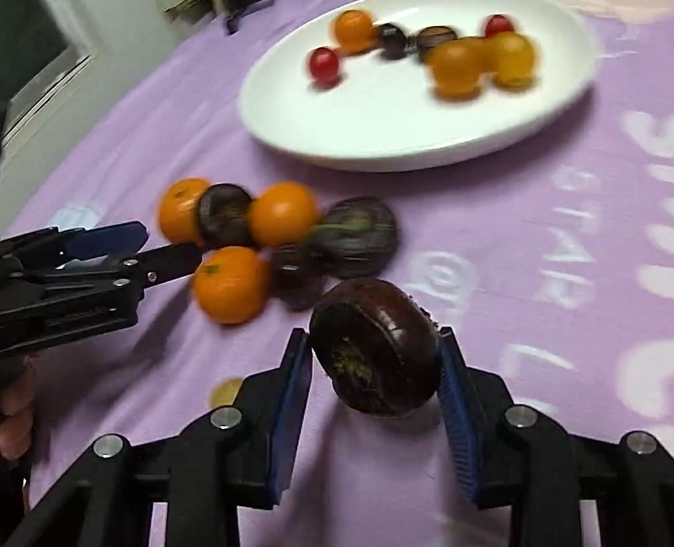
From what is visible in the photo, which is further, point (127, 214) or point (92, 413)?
point (127, 214)

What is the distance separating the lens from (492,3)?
0.280 metres

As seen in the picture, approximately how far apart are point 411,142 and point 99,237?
8.15 inches

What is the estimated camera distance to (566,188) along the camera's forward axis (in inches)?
7.11

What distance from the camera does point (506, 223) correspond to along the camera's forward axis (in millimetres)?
182

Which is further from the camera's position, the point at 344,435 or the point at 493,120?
the point at 493,120

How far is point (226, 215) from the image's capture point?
204 mm

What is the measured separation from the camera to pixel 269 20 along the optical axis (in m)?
0.500

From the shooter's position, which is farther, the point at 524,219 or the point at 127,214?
the point at 127,214

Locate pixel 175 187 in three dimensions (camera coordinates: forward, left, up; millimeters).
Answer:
(234, 99, 50)

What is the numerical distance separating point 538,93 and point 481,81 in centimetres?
3.8

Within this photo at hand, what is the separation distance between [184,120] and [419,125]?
0.792 ft

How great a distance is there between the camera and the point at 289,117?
0.277m

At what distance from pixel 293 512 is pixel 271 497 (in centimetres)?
8.6

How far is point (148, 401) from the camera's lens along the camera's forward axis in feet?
0.608

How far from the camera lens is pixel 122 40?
1130 millimetres

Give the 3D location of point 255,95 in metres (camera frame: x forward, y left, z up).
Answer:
(0.276, 0.062, 0.129)

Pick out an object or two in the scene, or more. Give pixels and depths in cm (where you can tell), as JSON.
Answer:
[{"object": "small yellowish fruit", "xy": [225, 390]}, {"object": "dark purple round fruit", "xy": [374, 350], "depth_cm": 10.8}]
